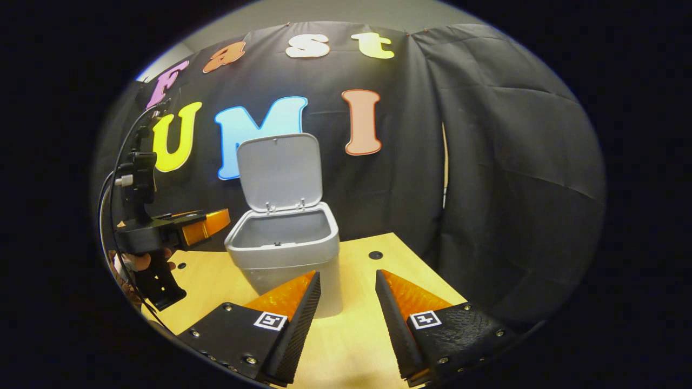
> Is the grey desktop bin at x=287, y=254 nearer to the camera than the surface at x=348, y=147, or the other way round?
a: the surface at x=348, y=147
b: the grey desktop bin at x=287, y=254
b
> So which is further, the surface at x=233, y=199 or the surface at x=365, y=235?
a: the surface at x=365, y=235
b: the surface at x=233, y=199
a
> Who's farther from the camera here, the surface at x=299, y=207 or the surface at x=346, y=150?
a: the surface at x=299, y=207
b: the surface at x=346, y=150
b
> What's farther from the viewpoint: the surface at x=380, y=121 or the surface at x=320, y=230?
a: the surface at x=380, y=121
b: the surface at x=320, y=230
a
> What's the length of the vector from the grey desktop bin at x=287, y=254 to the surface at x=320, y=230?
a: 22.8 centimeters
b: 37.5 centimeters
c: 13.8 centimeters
a
